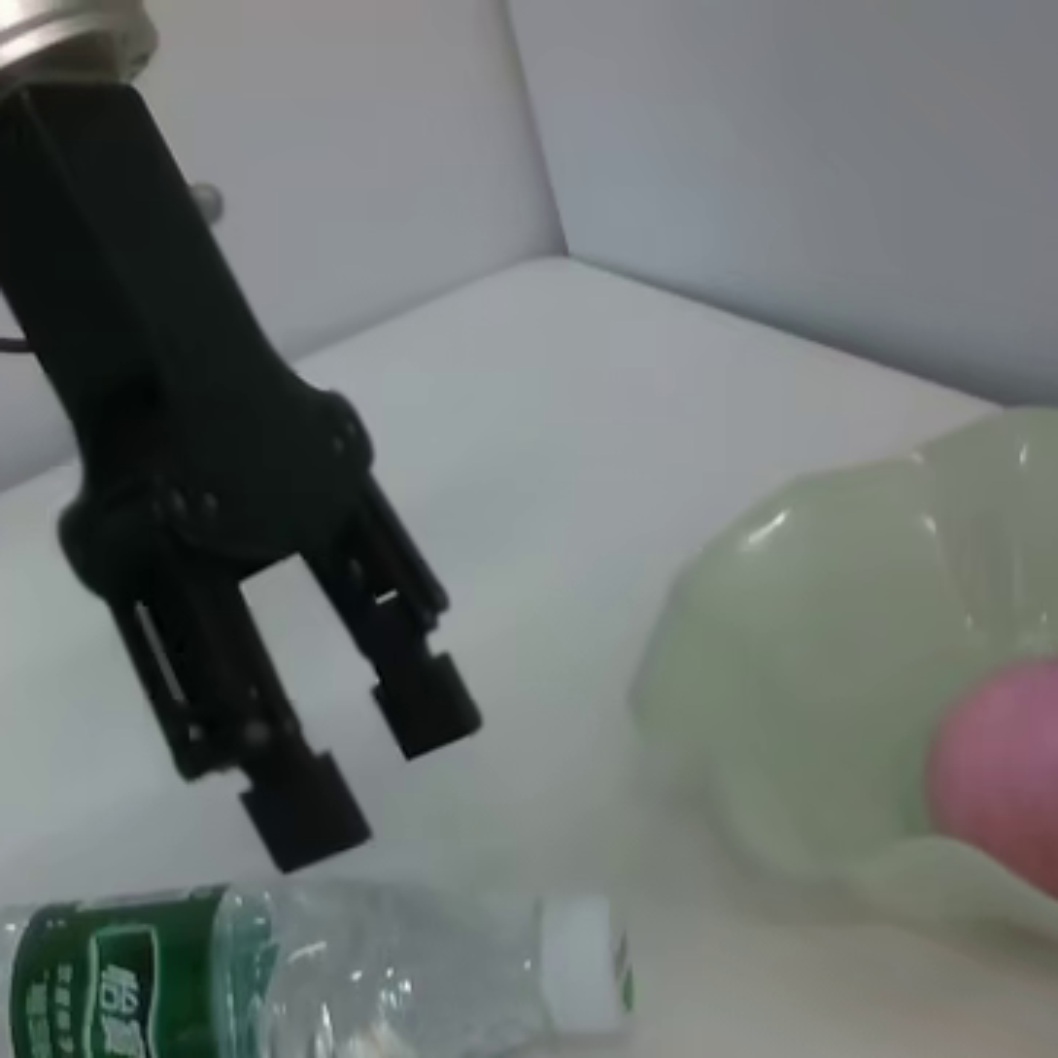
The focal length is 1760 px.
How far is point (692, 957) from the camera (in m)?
0.46
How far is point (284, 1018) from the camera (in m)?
0.42
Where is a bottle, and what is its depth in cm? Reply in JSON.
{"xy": [266, 1004], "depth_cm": 42.5}
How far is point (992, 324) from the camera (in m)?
0.67
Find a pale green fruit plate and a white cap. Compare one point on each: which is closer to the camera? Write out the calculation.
Pale green fruit plate: at (817, 642), depth: about 52.0 cm
White cap: at (584, 969), depth: about 41.8 cm
Compare the depths: 41.8 < 52.0
Answer: white cap
